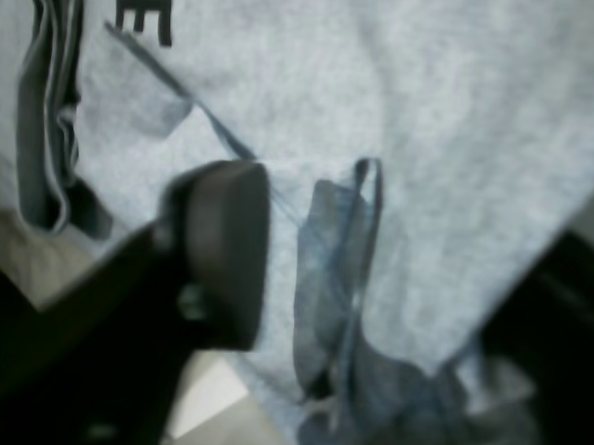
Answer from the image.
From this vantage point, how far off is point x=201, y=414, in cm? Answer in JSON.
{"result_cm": 23.3}

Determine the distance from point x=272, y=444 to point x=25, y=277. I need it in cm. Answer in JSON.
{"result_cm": 37.4}

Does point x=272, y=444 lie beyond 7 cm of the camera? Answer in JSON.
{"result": true}

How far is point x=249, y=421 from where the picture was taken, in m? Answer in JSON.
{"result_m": 0.197}

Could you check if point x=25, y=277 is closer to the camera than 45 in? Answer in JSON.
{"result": true}

